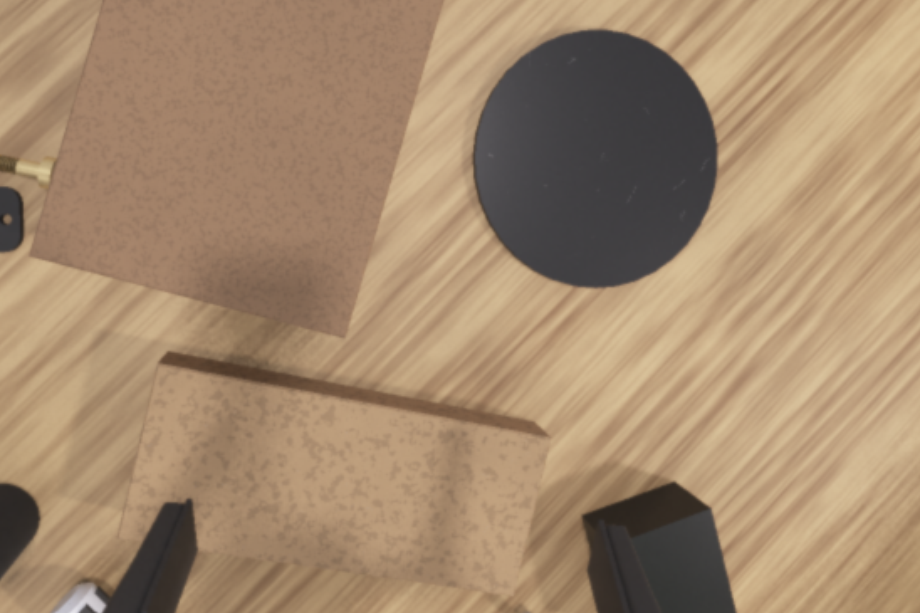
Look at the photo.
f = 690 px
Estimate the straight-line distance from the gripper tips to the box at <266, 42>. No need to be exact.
154 mm

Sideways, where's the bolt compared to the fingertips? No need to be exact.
left by 135 mm

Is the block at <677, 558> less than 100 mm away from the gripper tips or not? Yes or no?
no

